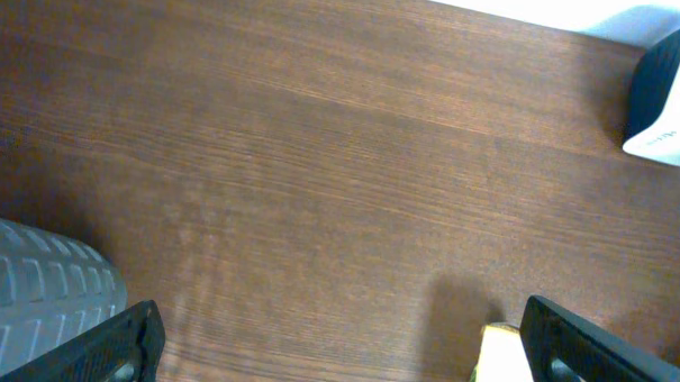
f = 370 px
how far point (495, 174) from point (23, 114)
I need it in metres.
0.475

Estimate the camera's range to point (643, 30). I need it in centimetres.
40.3

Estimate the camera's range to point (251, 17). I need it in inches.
15.7

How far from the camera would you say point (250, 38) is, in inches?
15.5

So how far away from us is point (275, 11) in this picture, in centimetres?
40.2

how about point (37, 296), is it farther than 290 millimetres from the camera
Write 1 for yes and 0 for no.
0

